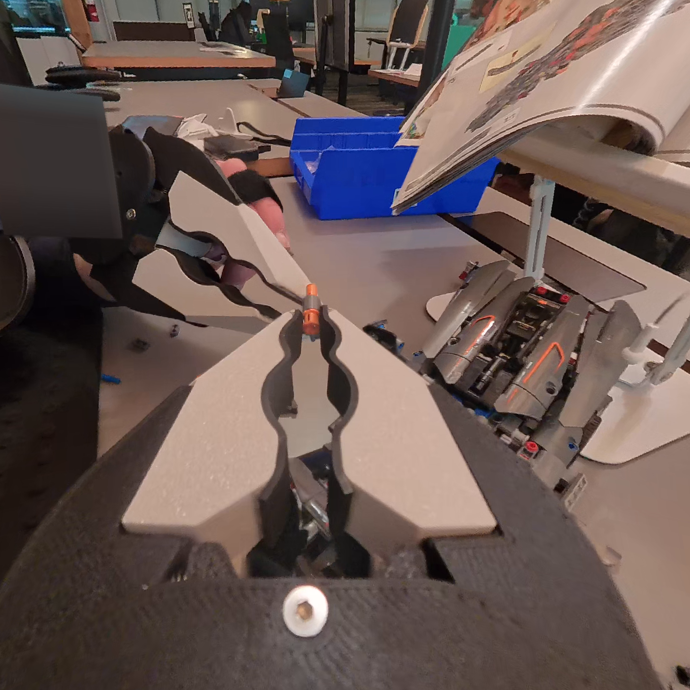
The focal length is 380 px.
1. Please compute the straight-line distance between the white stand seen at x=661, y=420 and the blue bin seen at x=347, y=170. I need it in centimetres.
It comes to 44.7 cm.
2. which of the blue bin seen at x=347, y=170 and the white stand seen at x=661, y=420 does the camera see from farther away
The blue bin, by depth.
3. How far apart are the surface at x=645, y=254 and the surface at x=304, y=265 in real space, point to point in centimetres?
About 196.0 cm.
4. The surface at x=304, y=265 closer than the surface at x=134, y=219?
no
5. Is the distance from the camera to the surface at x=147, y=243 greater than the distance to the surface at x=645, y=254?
no
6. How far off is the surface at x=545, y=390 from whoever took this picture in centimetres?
Estimated at 24.1 cm.
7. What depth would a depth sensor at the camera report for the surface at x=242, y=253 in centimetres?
Roughly 17.9 cm.
